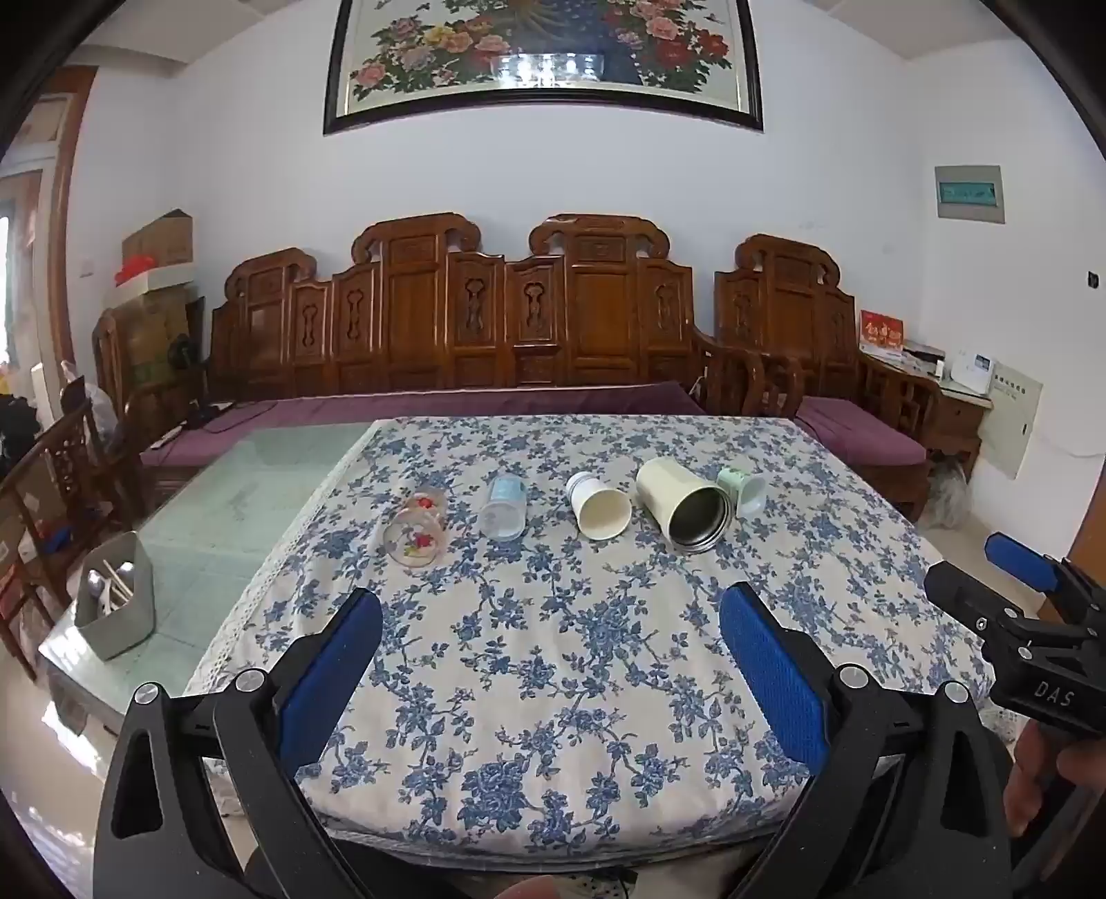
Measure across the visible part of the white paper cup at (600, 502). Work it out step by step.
Actual span ≈ 6.8 cm
Opposite edges: (574, 512), (625, 494)
Span in the image = sqrt((625 - 574)^2 + (512 - 494)^2) = 54 px
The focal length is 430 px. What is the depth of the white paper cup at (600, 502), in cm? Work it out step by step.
Depth = focal length * actual span / span in the image = 430 * 6.8 / 54 = 54.1 cm
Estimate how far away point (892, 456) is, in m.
1.013
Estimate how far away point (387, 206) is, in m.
1.356
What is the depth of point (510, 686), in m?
0.338
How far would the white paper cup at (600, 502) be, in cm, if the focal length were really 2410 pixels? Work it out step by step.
Depth = focal length * actual span / span in the image = 2410 * 6.8 / 54 = 303.5 cm
